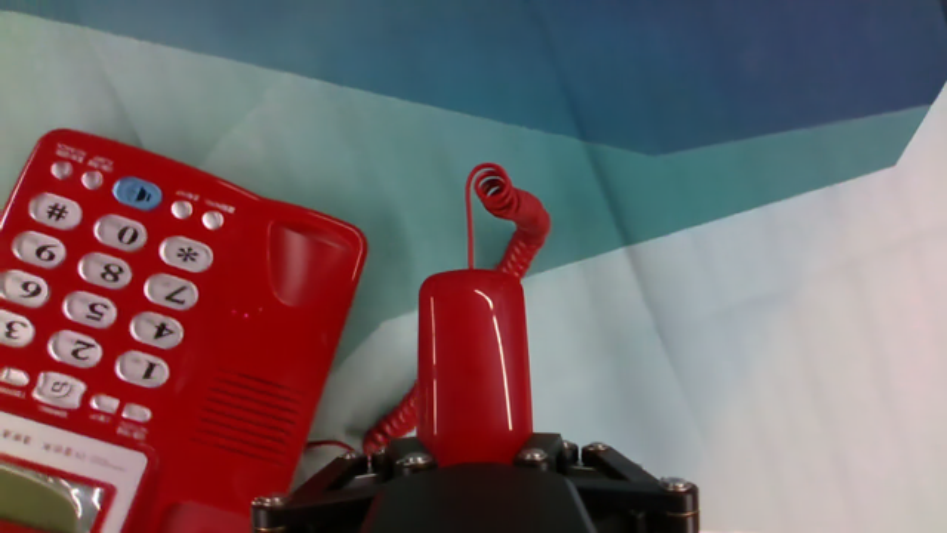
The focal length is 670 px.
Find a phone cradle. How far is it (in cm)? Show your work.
Location: (296, 320)
Opposite edges: (93, 503), (205, 174)
Size in pixels = √((205 - 93)² + (503 - 174)²) = 348 px
Actual size ≈ 15.4 cm
Depth = focal length · actual size / size in pixels = 670 · 15.4 / 348 = 29.6 cm
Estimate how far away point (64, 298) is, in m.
0.298
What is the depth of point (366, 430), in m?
0.357
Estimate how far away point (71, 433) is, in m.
0.293
